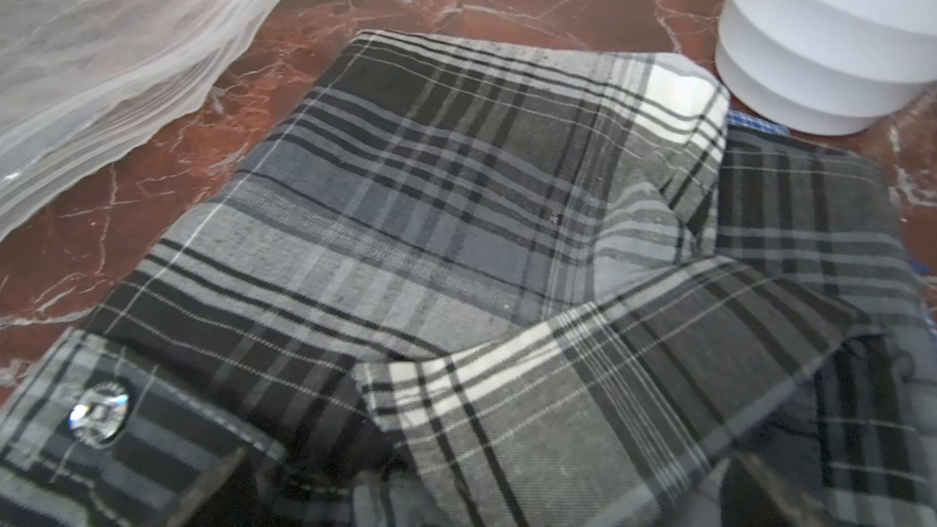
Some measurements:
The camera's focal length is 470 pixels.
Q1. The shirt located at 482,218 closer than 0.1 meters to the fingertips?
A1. yes

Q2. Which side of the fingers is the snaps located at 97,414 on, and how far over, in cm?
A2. It comes to 9.2 centimeters to the left.

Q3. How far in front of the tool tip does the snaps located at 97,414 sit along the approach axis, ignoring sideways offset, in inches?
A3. 0.6 inches along the approach axis.

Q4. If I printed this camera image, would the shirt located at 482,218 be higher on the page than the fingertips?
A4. Yes.

